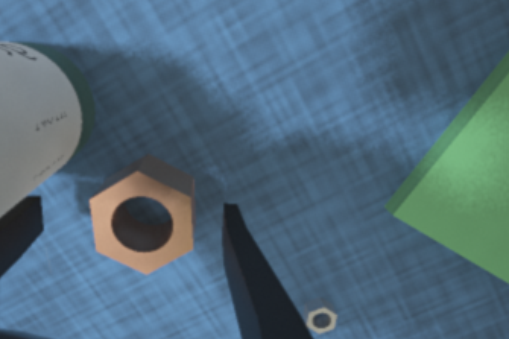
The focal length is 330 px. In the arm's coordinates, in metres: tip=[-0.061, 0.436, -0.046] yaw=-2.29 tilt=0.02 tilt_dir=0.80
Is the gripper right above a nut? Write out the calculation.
Nut: at (135, 234)
Where the gripper would land: (143, 195)
Error right in the picture ≈ -0.002 m
Error up in the picture ≈ -0.013 m
Picture right, in the arm's axes = (cos(yaw), sin(yaw)) = (cos(-2.29), sin(-2.29)) = (-0.659, -0.752)
Picture up, in the arm's axes = (-sin(yaw), cos(yaw)) = (0.752, -0.659)
Move = error right × picture right + error up × picture up = -0.002 × (-0.659, -0.752) + (-0.013) × (0.752, -0.659) = (-0.008, 0.010) m
Target = tip + move = (-0.061, 0.436) + (-0.008, 0.010) = (-0.069, 0.446) m
Length of the move = √((-0.008)² + 0.010²) = 0.013 m
Lined up (within 0.02 m)? 0.013 < 0.02, so yes
